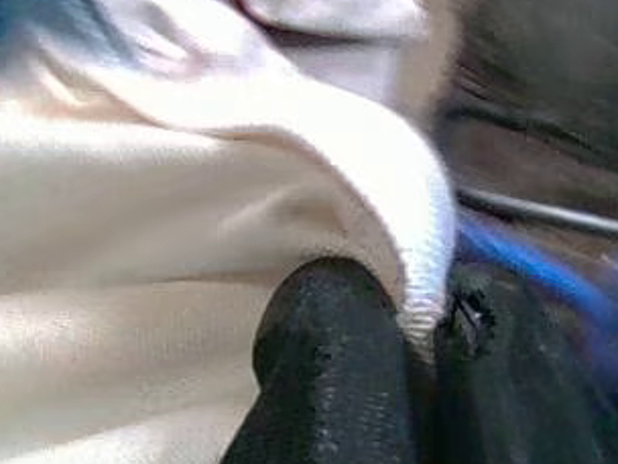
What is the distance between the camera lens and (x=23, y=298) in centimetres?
12.5

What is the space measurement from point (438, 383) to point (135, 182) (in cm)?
5.3

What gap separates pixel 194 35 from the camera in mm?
453

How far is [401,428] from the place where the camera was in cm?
6.6

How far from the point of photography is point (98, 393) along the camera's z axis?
117 millimetres

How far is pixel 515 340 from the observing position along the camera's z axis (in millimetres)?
74

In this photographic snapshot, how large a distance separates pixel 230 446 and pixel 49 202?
0.062m

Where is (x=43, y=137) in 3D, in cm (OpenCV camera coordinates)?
(-3.7, -1.3, 11.7)

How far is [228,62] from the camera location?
44.2 cm

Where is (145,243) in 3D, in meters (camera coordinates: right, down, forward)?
(-0.022, 0.002, 0.115)

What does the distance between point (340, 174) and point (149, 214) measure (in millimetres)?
34

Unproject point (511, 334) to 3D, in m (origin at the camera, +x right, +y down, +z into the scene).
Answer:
(0.018, 0.009, 0.074)

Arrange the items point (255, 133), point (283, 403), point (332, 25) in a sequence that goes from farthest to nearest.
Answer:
point (332, 25) > point (255, 133) > point (283, 403)

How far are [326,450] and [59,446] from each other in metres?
0.067

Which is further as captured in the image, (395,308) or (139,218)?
(139,218)

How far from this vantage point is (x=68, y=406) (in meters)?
0.118

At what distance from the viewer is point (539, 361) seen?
0.234ft

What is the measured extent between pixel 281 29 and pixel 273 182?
1.630 feet

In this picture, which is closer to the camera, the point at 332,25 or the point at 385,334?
the point at 385,334

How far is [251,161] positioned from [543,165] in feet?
3.290

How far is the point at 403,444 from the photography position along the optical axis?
0.212ft

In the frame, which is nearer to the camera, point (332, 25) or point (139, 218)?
point (139, 218)

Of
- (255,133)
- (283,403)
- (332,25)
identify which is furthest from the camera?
(332,25)
